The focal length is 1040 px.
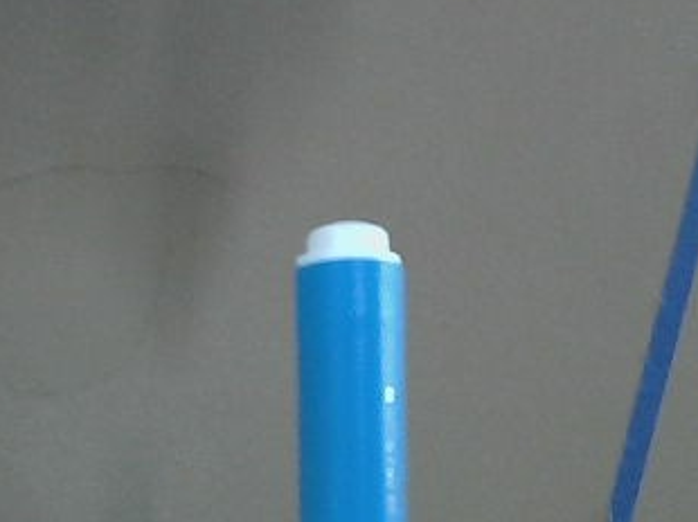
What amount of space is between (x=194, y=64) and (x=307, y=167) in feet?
0.145

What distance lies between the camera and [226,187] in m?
0.305

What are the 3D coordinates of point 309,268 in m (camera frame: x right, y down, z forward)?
(-0.005, 0.001, 0.144)

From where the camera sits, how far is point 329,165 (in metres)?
0.312

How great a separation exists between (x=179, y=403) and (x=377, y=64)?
0.117 meters

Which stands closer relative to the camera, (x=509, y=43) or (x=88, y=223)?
(x=88, y=223)

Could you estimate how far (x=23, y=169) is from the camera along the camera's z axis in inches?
11.37

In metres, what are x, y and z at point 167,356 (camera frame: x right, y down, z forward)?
(-0.055, 0.029, 0.309)

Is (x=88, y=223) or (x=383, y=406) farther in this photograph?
(x=88, y=223)

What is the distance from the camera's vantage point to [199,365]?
31.2 cm

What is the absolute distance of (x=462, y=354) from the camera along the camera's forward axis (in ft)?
1.098

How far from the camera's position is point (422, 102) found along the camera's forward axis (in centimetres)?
31.6

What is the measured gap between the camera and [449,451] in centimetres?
33.9

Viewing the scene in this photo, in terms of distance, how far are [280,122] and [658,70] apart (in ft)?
0.393

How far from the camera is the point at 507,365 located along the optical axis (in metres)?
0.339

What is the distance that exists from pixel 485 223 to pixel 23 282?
14.1 centimetres

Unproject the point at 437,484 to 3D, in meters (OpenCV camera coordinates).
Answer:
(0.029, 0.074, 0.340)

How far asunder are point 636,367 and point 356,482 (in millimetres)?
236

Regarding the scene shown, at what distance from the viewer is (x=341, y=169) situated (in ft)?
1.028

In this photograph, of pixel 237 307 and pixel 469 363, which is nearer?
pixel 237 307

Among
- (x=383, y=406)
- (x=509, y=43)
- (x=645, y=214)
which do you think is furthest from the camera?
(x=645, y=214)

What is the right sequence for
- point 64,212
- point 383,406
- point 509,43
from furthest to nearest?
point 509,43
point 64,212
point 383,406

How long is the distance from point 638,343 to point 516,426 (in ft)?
0.160
